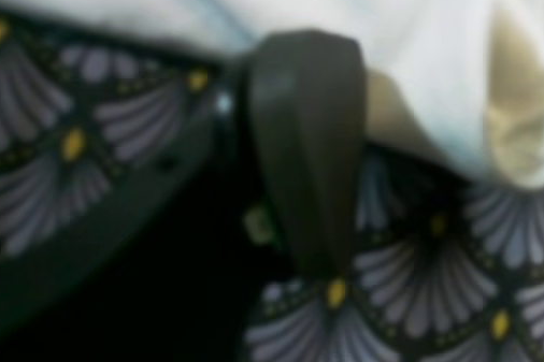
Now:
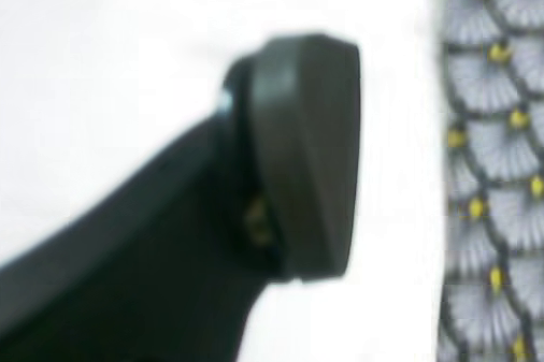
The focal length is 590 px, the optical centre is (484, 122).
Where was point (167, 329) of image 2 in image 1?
on the gripper
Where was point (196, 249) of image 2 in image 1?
on the gripper
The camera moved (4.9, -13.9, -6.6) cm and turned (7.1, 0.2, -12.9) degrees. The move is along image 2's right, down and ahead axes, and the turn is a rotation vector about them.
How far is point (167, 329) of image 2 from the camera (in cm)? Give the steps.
Same point in image 1: it moves with the camera, so can't triangulate
Estimated depth ≈ 7.0 cm
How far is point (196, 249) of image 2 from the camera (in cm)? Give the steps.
Same point in image 1: it moves with the camera, so can't triangulate
Estimated depth ≈ 7.6 cm
